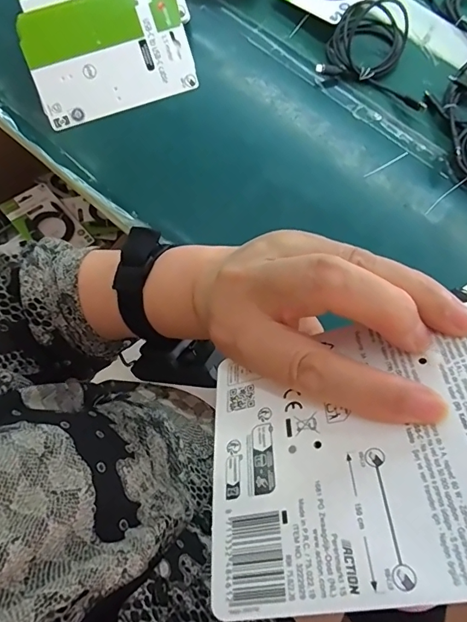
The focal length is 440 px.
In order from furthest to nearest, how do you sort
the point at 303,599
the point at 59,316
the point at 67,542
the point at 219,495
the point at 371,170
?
1. the point at 371,170
2. the point at 59,316
3. the point at 67,542
4. the point at 219,495
5. the point at 303,599

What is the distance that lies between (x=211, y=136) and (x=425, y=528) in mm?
466

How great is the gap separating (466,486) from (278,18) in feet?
1.933

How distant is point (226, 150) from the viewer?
497mm

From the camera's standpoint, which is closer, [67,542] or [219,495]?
[219,495]

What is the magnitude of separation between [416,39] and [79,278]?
20.15 inches

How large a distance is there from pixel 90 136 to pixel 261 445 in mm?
473

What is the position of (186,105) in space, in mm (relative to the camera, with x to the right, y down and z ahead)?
(-56, -245, 517)

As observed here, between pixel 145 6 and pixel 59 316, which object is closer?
pixel 59 316

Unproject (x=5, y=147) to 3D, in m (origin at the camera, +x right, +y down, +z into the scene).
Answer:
(-0.461, -0.330, 0.884)

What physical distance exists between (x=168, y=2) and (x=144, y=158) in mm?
182

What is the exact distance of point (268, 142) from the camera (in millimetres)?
498

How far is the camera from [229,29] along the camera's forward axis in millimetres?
542

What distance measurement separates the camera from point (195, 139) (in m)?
0.504

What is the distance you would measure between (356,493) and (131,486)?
0.536 ft

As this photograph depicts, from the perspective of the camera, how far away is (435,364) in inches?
6.45

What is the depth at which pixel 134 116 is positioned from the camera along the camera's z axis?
51.8 cm

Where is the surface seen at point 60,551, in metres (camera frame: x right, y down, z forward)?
(-0.083, 0.115, 0.213)

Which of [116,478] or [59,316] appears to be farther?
[59,316]

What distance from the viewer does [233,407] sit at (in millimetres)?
183

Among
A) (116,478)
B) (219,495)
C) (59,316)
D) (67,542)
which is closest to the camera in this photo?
(219,495)

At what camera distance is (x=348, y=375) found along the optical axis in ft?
0.513

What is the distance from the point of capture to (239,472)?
0.534 feet
